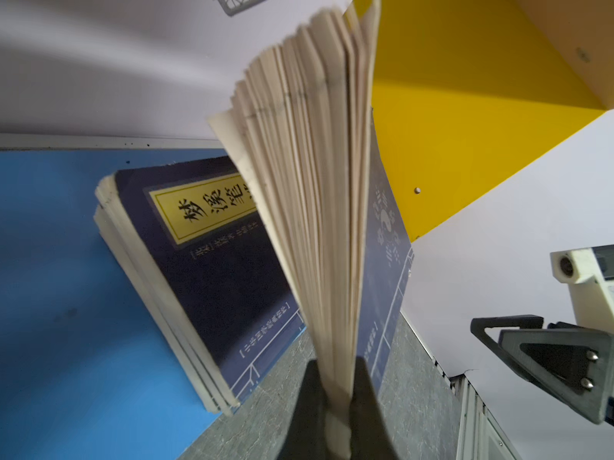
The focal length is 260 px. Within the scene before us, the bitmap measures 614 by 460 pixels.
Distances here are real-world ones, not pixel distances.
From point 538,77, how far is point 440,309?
527 millimetres

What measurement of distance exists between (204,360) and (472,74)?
0.840ft

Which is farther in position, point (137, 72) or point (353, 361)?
point (137, 72)

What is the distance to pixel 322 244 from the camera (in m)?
0.070

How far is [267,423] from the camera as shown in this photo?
31.6 centimetres

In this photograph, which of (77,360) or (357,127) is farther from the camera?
(77,360)

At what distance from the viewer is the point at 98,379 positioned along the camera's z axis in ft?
0.482

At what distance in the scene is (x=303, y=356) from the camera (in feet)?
1.277

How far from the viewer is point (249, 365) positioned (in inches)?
6.19

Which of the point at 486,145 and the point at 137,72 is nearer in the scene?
the point at 486,145

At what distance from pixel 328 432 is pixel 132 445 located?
126 millimetres

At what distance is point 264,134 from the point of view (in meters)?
0.070

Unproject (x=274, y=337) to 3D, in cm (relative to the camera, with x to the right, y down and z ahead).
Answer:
(-2.1, 6.7, 17.6)

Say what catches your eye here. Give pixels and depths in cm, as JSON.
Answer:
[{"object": "pages", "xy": [317, 179], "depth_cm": 6.9}]

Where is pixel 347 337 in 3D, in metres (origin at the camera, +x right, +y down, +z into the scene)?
(0.011, 0.028, 0.071)

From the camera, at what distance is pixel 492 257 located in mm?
508

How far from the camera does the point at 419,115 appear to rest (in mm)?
213

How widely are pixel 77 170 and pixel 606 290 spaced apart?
1.465ft
